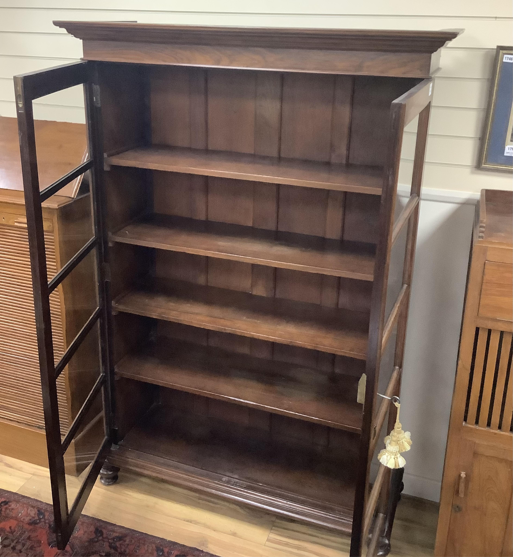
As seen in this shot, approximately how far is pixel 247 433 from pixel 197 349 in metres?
0.39

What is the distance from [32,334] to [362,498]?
4.25 ft

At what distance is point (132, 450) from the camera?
2109mm

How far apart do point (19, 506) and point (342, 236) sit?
1.53 meters

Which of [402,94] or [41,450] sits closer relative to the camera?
[402,94]

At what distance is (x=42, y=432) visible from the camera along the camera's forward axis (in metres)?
2.24

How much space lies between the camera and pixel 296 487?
6.47 ft

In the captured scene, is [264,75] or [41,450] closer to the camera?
[264,75]

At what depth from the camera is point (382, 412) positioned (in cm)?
178

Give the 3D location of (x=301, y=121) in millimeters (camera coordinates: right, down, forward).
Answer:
(146, -505, 1832)

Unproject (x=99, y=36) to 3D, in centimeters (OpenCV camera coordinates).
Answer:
(-44, -68, 160)

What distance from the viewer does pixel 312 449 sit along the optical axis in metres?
2.18

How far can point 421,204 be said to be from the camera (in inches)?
76.4

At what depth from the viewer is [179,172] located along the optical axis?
1791mm

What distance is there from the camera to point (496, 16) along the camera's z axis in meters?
1.68

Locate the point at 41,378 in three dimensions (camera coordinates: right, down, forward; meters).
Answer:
(-0.63, 0.29, 1.66)

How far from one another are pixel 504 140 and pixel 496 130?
0.04 metres

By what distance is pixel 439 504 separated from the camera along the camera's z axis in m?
2.22

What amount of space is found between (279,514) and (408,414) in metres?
0.63

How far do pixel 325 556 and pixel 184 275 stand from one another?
111 centimetres
